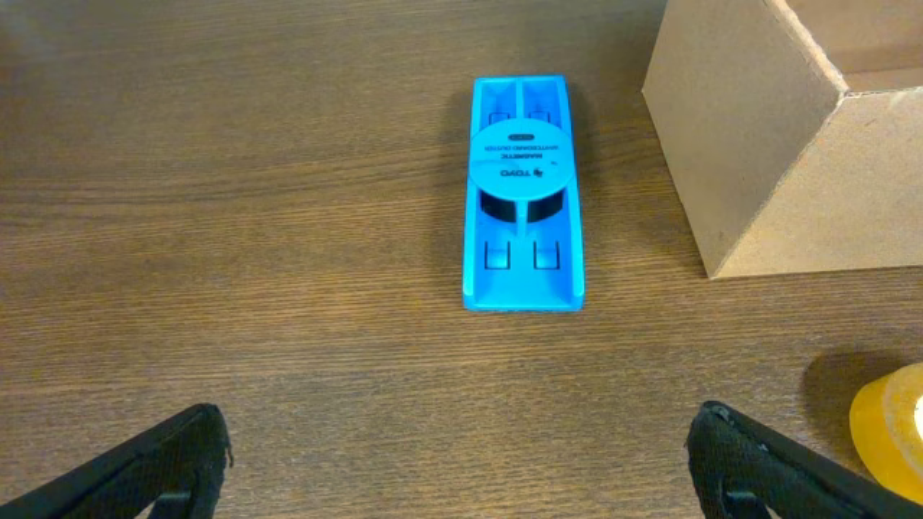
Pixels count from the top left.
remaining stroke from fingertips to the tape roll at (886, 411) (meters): 0.052
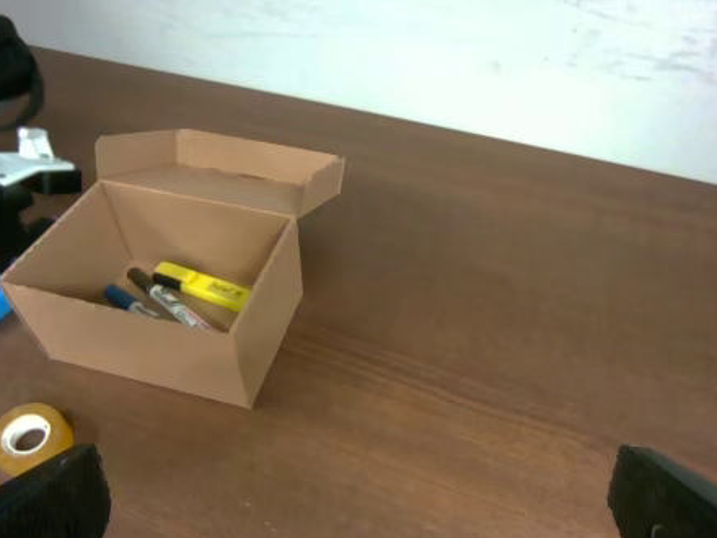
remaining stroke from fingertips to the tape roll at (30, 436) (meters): 0.251
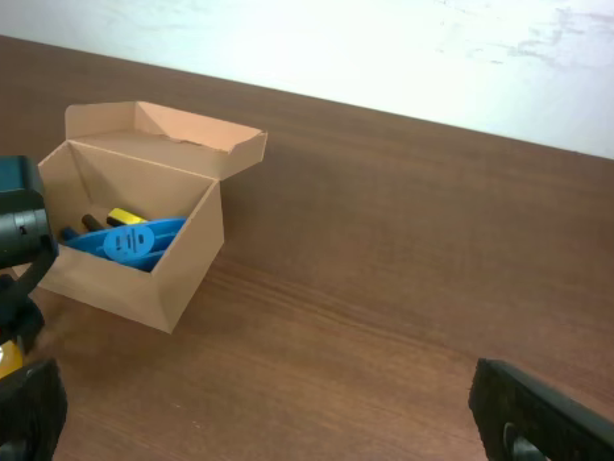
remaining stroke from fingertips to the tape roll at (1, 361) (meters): 0.223
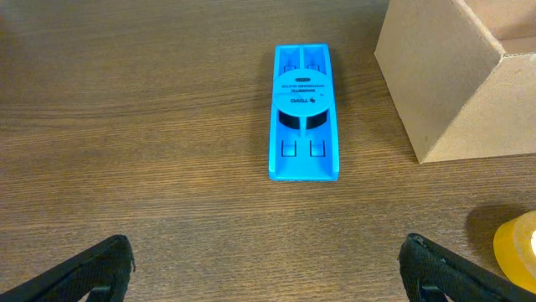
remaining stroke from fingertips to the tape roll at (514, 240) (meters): 0.051
